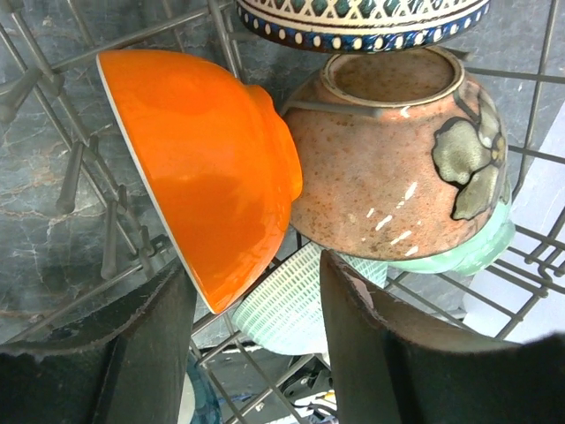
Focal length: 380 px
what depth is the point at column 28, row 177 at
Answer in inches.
7.7 inches
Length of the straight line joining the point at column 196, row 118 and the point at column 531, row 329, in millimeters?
653 millimeters
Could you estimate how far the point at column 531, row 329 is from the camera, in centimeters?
59.5 centimeters
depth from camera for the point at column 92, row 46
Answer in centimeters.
18.8 centimeters
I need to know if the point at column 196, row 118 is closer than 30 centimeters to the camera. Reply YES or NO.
YES
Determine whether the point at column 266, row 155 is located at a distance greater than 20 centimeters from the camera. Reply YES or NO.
NO
